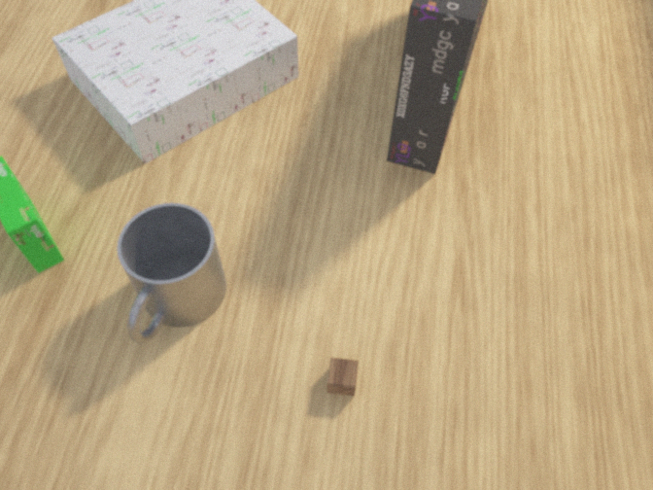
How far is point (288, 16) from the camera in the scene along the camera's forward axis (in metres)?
0.806

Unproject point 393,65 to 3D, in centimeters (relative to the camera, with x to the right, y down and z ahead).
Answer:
(8.3, -22.2, 76.0)

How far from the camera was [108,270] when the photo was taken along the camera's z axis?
0.601 m

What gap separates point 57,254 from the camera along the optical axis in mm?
594

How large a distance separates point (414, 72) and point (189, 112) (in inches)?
9.80

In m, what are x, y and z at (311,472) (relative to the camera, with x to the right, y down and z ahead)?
(-0.012, 0.187, 0.504)

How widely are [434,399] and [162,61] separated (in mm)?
449

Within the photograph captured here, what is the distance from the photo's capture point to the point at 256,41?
2.255 feet

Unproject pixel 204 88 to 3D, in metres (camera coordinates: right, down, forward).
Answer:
(-0.129, -0.165, 0.653)

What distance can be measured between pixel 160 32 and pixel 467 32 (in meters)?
0.359

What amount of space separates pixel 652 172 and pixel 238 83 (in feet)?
1.543

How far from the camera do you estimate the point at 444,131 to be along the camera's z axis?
2.010 ft

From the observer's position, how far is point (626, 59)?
773 mm

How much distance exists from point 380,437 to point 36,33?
0.648 m

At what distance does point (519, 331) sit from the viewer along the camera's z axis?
0.573 meters

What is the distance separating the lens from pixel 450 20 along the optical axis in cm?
50.7

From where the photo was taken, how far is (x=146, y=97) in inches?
25.15

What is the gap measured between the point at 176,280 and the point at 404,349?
214 mm
